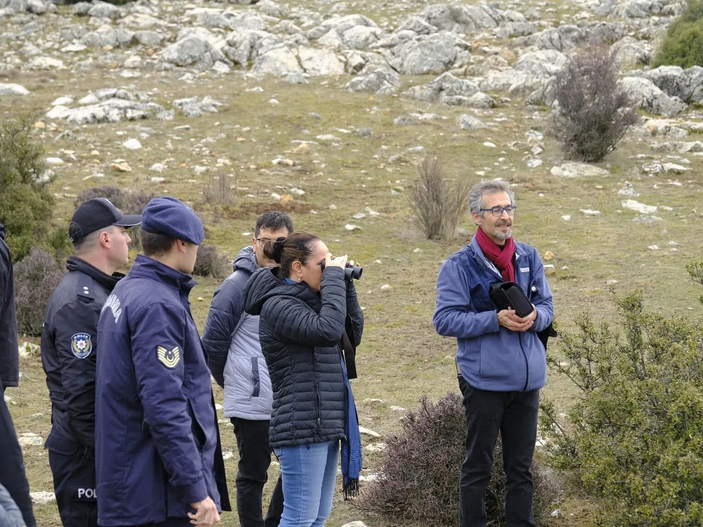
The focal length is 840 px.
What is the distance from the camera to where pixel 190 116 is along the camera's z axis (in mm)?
19864

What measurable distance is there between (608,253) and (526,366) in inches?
305

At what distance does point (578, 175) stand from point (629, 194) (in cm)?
167

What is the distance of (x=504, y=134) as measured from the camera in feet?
62.0

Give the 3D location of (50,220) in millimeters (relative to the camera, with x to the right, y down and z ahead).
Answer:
(-4316, -622, 11880)

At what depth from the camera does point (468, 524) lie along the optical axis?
4294 mm

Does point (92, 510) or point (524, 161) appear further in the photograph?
point (524, 161)

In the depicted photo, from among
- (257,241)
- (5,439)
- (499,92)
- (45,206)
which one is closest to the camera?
(5,439)

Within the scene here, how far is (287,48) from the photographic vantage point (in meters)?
26.3

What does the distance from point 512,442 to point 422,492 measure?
796mm

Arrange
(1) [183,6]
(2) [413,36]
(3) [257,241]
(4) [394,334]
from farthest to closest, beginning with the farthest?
(1) [183,6]
(2) [413,36]
(4) [394,334]
(3) [257,241]

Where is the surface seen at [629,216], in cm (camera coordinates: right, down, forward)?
(438, -74, 1331)

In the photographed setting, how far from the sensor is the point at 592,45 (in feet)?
63.2

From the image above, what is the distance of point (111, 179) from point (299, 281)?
1207 centimetres

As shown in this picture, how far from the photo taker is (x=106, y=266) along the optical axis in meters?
3.64

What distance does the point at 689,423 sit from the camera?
3860 mm

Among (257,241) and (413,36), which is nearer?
(257,241)

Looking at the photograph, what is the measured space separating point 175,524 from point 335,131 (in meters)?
16.3

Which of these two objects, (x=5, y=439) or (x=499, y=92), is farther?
(x=499, y=92)

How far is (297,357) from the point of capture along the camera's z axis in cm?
384

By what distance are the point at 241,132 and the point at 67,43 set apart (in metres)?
12.4

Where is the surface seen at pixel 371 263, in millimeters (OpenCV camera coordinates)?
(283, -6, 11847)

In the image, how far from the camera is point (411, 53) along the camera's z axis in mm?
25867
